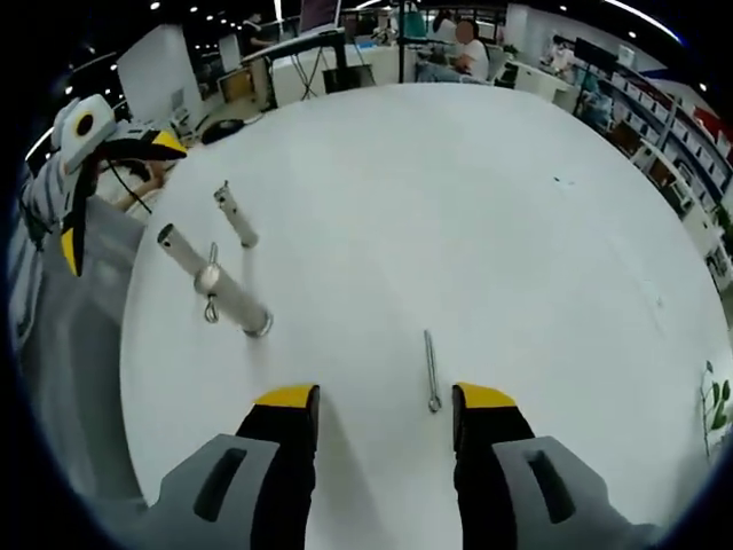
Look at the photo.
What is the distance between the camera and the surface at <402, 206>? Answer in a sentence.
The distance between the lens and the surface at <402, 206> is 21.4 cm.
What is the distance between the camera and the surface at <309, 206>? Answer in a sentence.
The distance between the lens and the surface at <309, 206> is 22.1 cm.
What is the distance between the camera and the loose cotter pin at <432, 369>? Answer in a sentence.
The distance between the lens and the loose cotter pin at <432, 369> is 13.9 cm.
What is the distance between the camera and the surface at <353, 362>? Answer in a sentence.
The distance between the lens and the surface at <353, 362> is 14.4 cm.
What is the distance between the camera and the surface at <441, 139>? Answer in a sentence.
The distance between the lens and the surface at <441, 139> is 29.0 cm.
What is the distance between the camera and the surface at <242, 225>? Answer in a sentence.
The distance between the lens and the surface at <242, 225> is 17.7 cm.
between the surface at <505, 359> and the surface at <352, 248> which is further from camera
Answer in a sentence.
In terms of distance to the camera, between the surface at <505, 359> and the surface at <352, 248> the larger belongs to the surface at <352, 248>.
